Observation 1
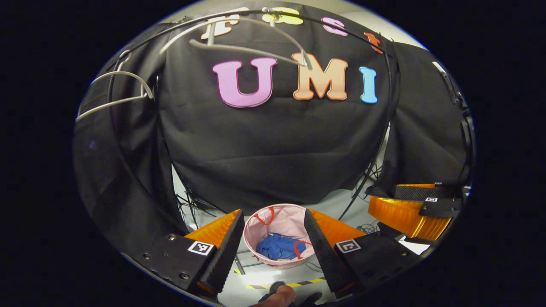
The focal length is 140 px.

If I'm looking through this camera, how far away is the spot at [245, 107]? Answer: Close to 59.6 cm.
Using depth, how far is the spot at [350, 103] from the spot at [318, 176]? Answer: Around 56.2 cm, point to point.
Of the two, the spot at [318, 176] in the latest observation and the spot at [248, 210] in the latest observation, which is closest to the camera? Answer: That would be the spot at [318, 176] in the latest observation.
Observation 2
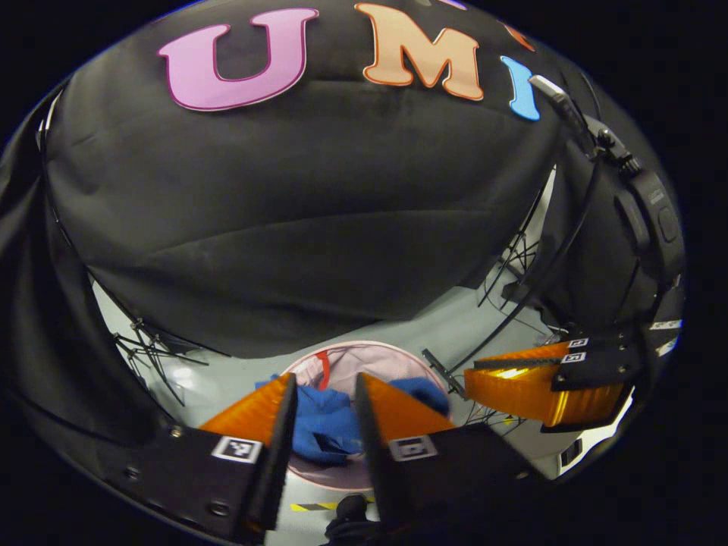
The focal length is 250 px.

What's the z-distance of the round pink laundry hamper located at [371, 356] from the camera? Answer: Estimated at 48.0 cm.
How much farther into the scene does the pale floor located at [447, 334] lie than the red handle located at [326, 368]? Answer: Estimated 58.5 cm.
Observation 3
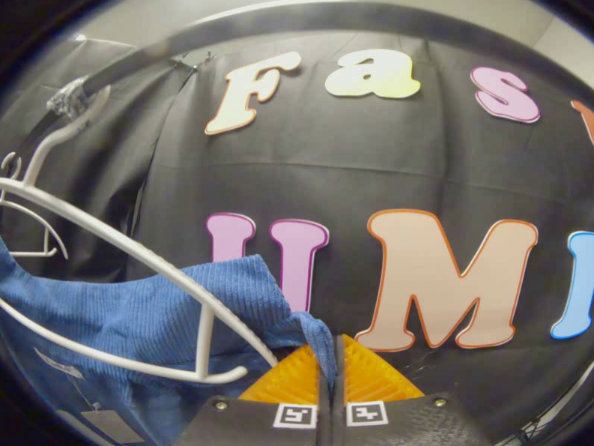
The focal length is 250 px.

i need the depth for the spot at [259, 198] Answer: It's about 51.2 cm away.
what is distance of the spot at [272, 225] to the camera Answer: About 48.6 cm from the camera.
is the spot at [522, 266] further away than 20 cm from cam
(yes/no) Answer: Yes
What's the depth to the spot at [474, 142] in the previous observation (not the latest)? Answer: Around 45.8 cm.
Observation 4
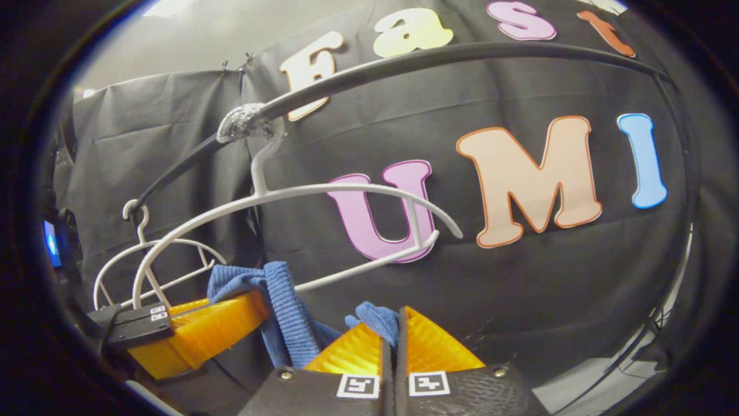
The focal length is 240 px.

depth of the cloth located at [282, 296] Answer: 13.3 cm or so.
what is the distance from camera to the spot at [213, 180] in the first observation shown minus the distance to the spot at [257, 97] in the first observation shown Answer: Close to 22.0 cm.
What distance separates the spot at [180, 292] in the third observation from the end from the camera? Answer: The camera is 48.8 cm from the spot at [180, 292] in the third observation from the end.
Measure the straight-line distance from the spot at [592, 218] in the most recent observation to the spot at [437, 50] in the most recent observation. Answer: It's about 57.5 cm.
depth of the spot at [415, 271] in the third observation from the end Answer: Around 71.7 cm.
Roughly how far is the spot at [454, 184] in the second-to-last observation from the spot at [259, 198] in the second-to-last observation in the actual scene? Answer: Close to 40.0 cm.
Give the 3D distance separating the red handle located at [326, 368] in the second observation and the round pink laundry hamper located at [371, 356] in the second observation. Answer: Somewhere around 9.8 cm.
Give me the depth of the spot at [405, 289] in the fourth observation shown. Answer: I'd say 61.6 cm.
